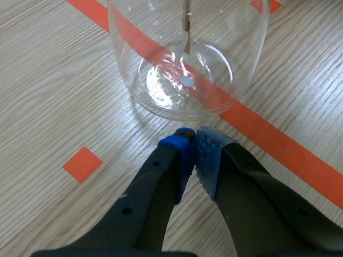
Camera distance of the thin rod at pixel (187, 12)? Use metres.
Depth: 0.139 metres.
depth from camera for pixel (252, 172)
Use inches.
It's roughly 3.3 inches from the lens.
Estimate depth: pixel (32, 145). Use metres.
Estimated at 0.174 metres.
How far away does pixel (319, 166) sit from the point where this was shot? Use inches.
Roughly 6.0 inches.
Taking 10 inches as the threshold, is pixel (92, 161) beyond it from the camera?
no
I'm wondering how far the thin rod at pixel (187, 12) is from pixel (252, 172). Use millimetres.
Roughly 101 millimetres.
